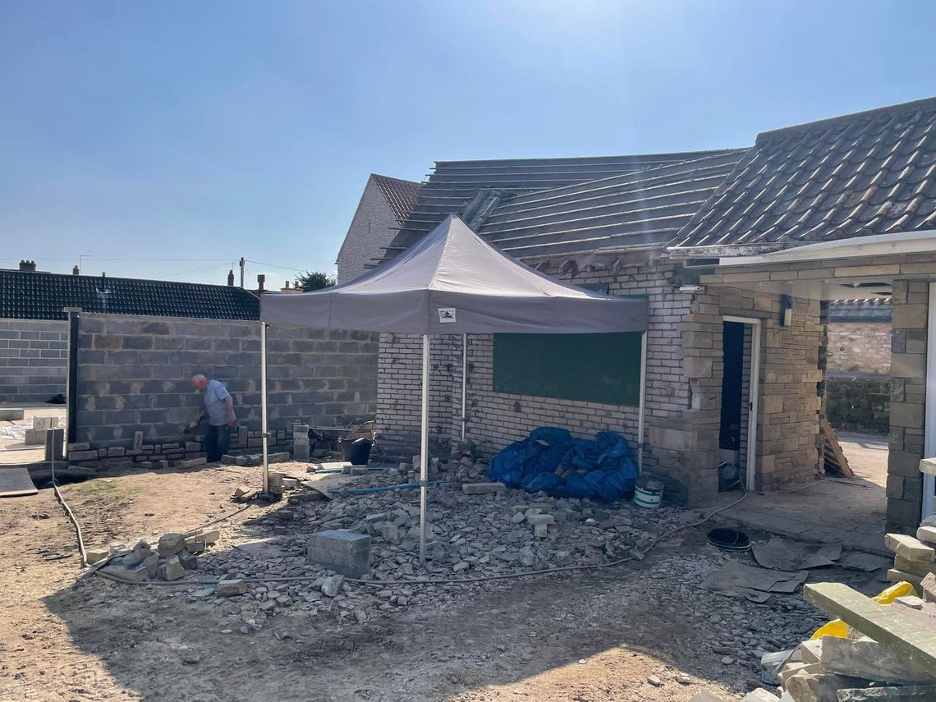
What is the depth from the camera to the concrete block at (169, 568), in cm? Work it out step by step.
Opposite edges: (157, 569), (184, 569)
True size across the view ≈ 20.2 cm
Size in the image = 184 − 157 = 27 px
Focal length ≈ 670 px
Distance = focal length × true size / size in the image = 670 × 20.2 / 27 = 501.3 cm
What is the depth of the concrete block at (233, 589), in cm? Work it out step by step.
Opposite edges: (216, 588), (247, 587)
True size across the view ≈ 22.2 cm
Size in the image = √((247 − 216)² + (588 − 587)²) = 31 px
Distance = focal length × true size / size in the image = 670 × 22.2 / 31 = 479.8 cm
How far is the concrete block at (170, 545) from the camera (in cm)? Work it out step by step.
Opposite edges: (157, 545), (185, 545)
True size across the view ≈ 22.2 cm
Size in the image = 185 − 157 = 28 px
Distance = focal length × true size / size in the image = 670 × 22.2 / 28 = 531.2 cm
